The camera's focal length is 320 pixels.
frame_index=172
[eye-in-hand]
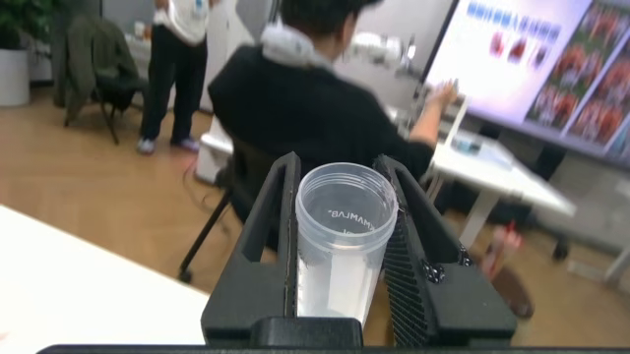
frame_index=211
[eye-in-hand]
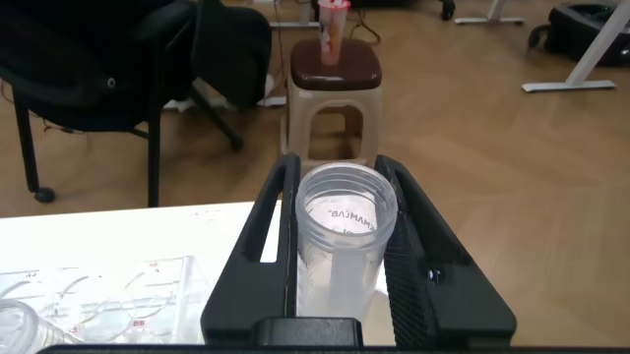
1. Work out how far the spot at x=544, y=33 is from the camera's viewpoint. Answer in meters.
2.25m
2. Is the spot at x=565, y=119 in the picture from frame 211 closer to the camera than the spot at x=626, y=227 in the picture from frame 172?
yes
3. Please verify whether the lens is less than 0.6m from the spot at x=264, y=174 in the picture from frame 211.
no
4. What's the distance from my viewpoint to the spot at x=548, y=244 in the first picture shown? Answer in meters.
2.71m
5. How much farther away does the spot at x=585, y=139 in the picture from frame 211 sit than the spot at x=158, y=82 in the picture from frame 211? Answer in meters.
0.70m
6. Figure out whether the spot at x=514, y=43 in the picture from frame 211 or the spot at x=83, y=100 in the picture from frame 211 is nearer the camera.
the spot at x=83, y=100 in the picture from frame 211
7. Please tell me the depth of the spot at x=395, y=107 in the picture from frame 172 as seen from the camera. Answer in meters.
2.83m
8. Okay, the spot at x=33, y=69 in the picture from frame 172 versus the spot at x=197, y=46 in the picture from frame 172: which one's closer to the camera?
the spot at x=197, y=46 in the picture from frame 172
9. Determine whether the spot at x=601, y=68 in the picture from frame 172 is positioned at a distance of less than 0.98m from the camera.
no
